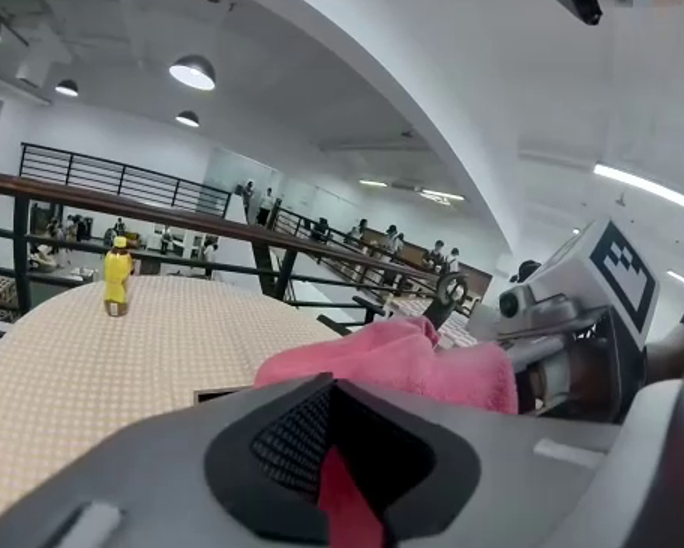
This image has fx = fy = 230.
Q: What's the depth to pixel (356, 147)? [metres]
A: 5.36 metres
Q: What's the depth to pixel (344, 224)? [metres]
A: 7.81 metres
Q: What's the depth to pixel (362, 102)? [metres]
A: 3.64 metres
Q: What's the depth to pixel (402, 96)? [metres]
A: 1.50 metres
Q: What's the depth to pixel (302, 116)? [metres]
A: 4.90 metres
